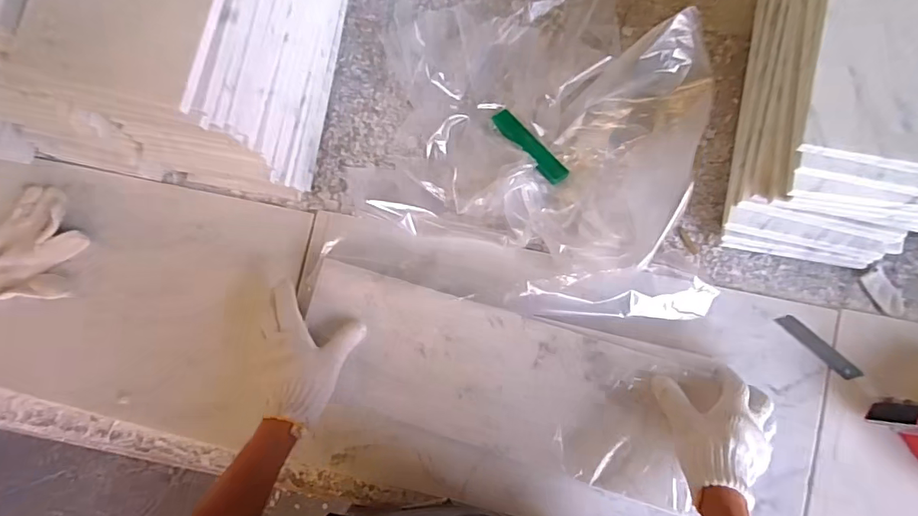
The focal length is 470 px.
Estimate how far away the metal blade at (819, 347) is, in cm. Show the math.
Edges: (781, 316), (856, 379)
Real span ≈ 10.6 cm
Span in the image = √((856 - 781)² + (379 - 316)²) = 98 px
Depth = focal length × real span / span in the image = 470 × 10.6 / 98 = 50.8 cm
